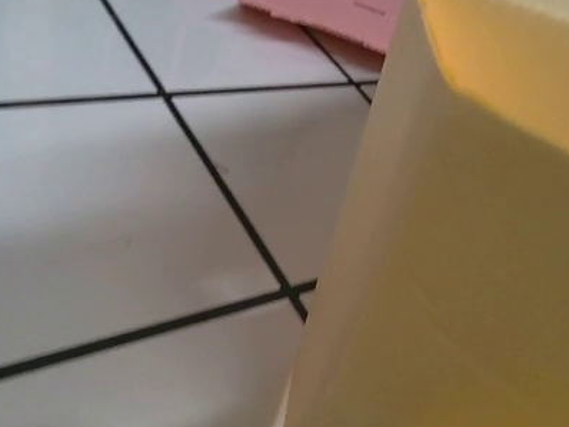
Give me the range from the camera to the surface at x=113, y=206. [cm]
17.6
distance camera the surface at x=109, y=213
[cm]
17.4
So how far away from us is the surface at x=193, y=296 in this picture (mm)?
162
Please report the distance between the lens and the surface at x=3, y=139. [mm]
181
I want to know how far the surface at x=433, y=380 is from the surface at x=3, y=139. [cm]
15.8
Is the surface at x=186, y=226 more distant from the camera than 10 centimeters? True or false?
True
